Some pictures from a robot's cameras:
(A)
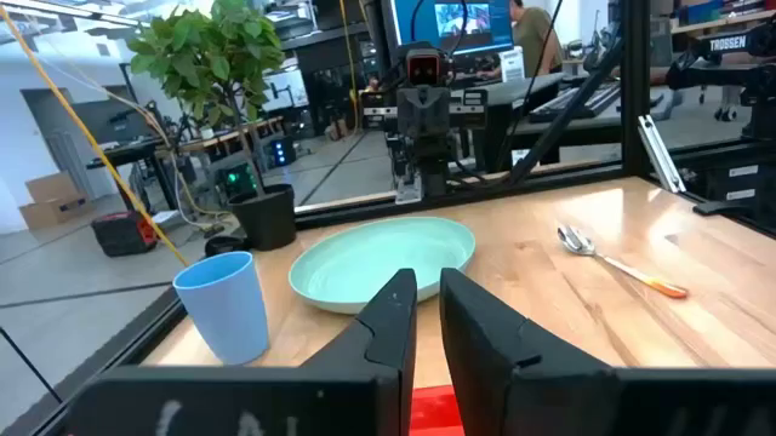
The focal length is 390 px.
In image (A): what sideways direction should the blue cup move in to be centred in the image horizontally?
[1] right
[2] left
1
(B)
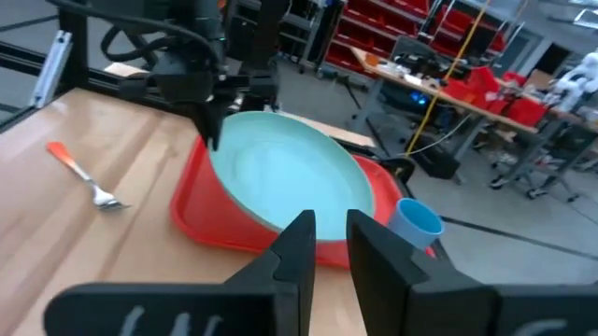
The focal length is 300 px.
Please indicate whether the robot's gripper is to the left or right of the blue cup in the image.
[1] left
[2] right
1
